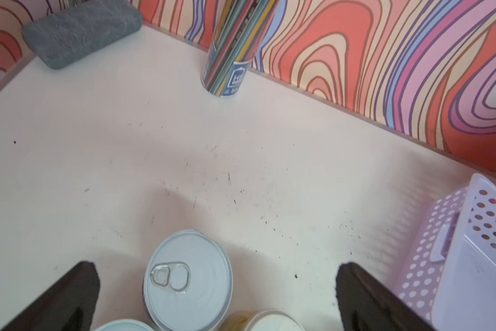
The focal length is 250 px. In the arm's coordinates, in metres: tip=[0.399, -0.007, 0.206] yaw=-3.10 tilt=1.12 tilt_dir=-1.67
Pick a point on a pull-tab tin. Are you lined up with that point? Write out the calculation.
Pull-tab tin: at (187, 281)
Where the gripper would land if lowered straight down: (169, 306)
Offset right in the picture ≈ 0.014 m
Offset up in the picture ≈ 0.016 m
Picture right, in the arm's axes = (cos(yaw), sin(yaw)) = (cos(-3.10), sin(-3.10)) = (-0.999, -0.042)
Picture up, in the arm's axes = (-sin(yaw), cos(yaw)) = (0.042, -0.999)
Move = offset right · picture right + offset up · picture up = 0.014 · (-0.999, -0.042) + 0.016 · (0.042, -0.999) = (-0.013, -0.017) m
Goal = tip + move = (0.399, -0.007) + (-0.013, -0.017) = (0.386, -0.024) m
Distance to move = √((-0.013)² + (-0.017)²) = 0.021 m
Lined up (within 0.02 m)? 0.021 ≥ 0.02, so no
